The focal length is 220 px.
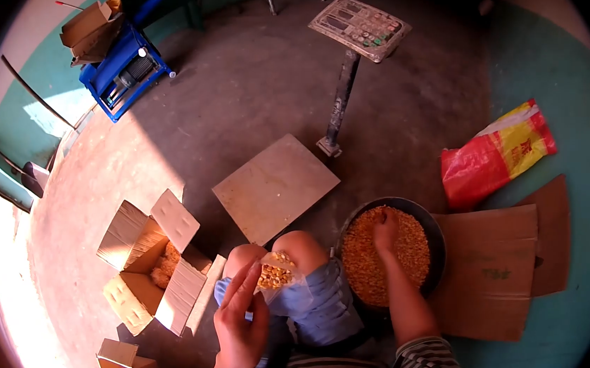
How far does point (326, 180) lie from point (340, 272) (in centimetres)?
50.1

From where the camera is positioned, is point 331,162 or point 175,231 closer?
point 175,231

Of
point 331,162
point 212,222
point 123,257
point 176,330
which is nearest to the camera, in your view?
point 176,330

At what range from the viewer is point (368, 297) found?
19.87 inches

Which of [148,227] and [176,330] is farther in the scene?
[148,227]

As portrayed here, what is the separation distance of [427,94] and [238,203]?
1.467 m

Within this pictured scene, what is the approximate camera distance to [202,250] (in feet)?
2.719

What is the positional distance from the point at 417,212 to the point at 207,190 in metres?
0.875

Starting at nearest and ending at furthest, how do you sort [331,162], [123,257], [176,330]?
[176,330]
[123,257]
[331,162]

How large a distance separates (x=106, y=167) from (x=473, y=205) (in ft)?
7.093

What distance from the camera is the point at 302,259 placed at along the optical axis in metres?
0.386

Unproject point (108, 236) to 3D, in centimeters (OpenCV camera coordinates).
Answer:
(-67.3, 18.6, 54.7)

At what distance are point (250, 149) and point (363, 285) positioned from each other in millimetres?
828

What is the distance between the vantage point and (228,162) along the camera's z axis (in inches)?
41.06

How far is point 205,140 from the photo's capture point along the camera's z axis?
106.7 cm

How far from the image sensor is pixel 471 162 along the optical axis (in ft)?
2.712

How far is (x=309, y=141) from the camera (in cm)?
108.0

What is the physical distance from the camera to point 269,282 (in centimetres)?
35.5

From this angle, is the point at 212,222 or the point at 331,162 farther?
the point at 331,162

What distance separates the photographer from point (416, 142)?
107.7 centimetres

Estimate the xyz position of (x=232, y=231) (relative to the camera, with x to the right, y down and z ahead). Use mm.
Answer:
(-241, 182, 799)

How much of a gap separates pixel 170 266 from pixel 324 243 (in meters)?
0.678

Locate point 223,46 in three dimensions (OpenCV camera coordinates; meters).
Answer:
(-0.585, -1.120, 1.436)
